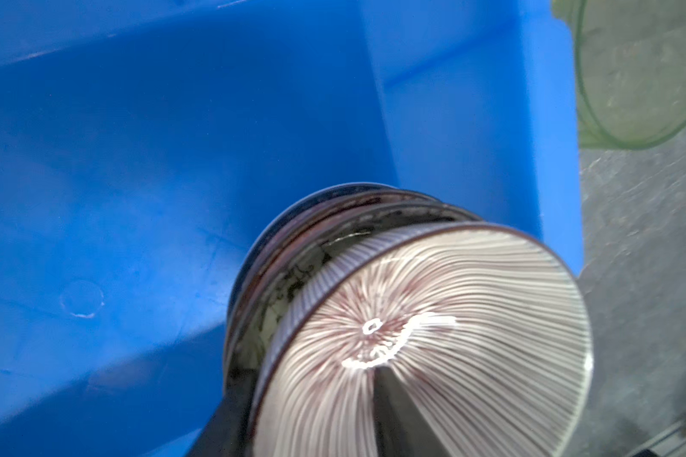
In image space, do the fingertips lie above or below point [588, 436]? Above.
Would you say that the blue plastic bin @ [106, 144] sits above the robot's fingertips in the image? Yes.
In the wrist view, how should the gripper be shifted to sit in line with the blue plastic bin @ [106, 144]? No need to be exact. 0.10 m left, 0.05 m up.
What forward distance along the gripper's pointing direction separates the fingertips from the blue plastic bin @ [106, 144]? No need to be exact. Roughly 0.09 m.
